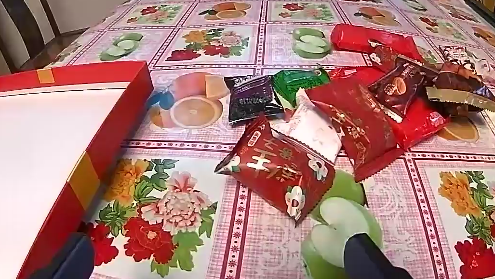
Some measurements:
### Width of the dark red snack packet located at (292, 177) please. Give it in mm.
approx. 39 mm

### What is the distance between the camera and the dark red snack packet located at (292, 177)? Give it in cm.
approx. 16.0 cm

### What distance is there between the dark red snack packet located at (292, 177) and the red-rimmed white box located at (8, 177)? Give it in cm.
approx. 21.9 cm

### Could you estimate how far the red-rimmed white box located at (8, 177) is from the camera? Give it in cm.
approx. 19.9 cm

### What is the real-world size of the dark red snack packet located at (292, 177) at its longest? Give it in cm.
approx. 5.8 cm

